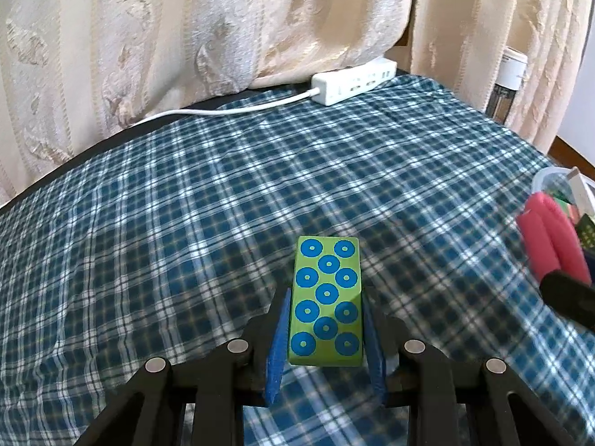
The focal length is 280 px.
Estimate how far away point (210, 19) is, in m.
0.250
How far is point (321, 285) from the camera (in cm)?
11.8
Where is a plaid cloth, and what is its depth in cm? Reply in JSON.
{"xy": [157, 246], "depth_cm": 20.5}
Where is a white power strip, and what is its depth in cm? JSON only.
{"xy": [337, 86], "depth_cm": 36.5}
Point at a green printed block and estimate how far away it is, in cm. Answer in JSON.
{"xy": [327, 325], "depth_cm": 10.8}
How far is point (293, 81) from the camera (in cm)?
38.4
